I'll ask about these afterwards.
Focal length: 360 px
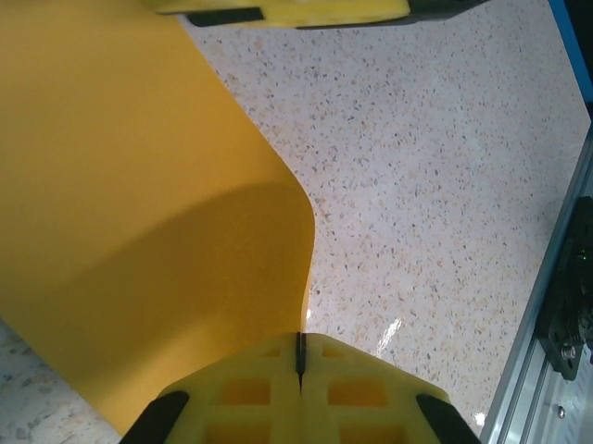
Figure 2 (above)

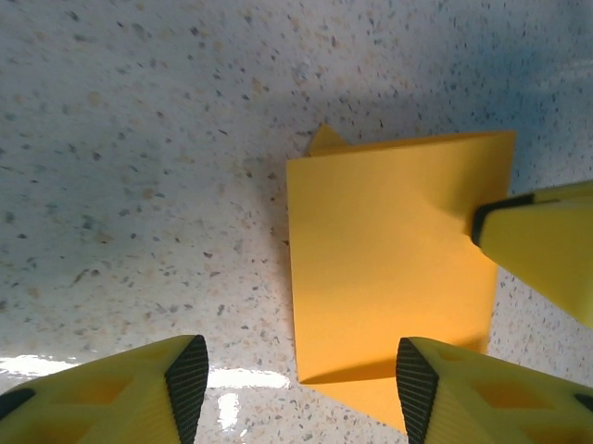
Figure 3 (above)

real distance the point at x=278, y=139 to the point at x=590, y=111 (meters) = 0.219
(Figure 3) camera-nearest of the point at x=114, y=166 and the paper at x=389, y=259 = point at x=114, y=166
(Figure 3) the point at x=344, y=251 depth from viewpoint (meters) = 0.135
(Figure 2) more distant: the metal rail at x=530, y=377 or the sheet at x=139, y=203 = metal rail
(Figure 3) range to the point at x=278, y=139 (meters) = 0.137
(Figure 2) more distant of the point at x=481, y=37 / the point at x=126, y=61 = point at x=481, y=37
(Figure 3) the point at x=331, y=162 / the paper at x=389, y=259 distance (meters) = 0.047
